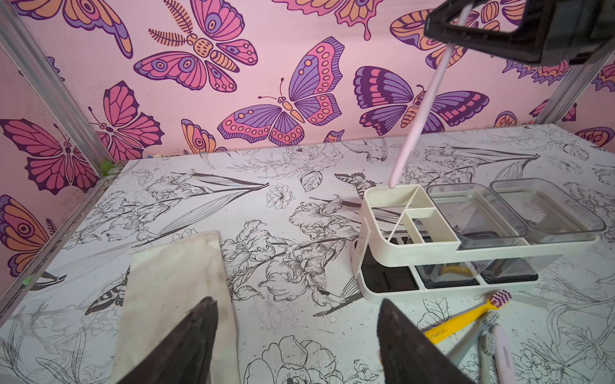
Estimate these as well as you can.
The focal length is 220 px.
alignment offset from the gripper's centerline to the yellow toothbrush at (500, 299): Right 9.7 inches, down 5.6 inches
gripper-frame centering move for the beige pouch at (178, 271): Left 6.5 inches, down 5.7 inches
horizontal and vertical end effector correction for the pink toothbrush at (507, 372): Right 8.4 inches, down 6.5 inches
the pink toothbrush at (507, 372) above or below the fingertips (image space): Below
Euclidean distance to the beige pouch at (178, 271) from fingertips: 10.7 inches
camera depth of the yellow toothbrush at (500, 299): 10.2 inches
